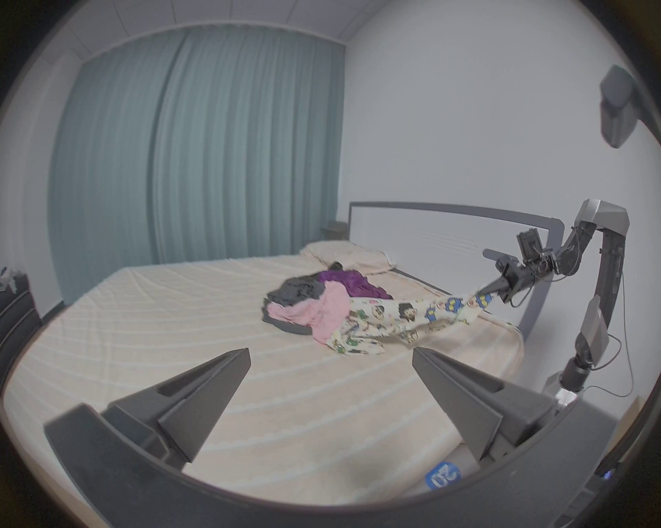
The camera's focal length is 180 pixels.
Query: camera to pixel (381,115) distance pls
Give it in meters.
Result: roughly 1.096 meters
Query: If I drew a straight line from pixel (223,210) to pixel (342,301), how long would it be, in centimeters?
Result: roughly 137.6 centimeters
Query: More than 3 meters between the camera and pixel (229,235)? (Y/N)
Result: N
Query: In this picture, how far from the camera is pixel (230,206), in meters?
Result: roughly 1.409 meters
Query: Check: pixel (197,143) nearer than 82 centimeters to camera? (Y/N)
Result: N
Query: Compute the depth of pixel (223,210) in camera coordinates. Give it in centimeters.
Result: roughly 139.3 centimeters
